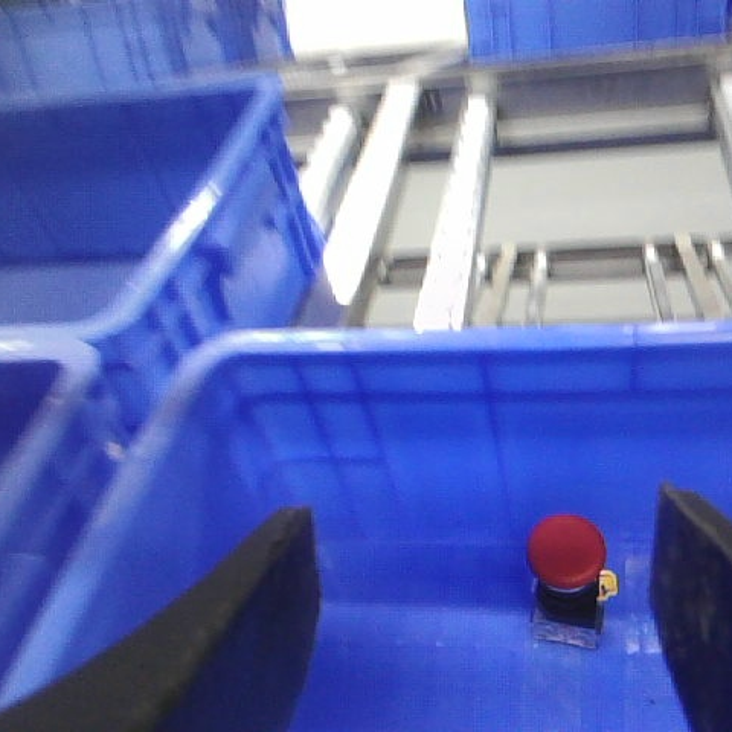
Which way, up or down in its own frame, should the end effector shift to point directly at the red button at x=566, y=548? Shift down.
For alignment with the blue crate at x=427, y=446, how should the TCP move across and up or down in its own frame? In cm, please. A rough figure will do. It's 3 cm left and 12 cm down.
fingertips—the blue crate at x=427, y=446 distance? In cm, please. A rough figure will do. roughly 28 cm
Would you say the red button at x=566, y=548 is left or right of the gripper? Right!
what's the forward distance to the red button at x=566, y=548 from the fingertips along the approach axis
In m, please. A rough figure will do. About 0.21 m along the axis.
